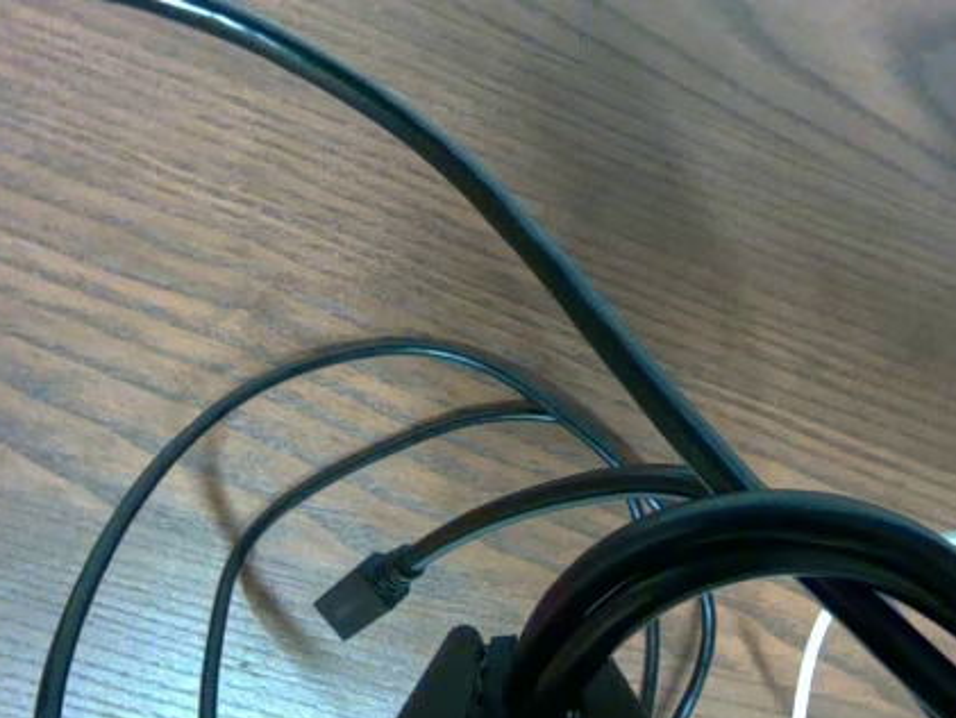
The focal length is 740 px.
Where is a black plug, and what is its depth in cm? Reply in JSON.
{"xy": [371, 591], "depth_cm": 22.9}
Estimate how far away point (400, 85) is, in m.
0.25
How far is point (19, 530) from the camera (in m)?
0.21
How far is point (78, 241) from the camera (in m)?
0.22
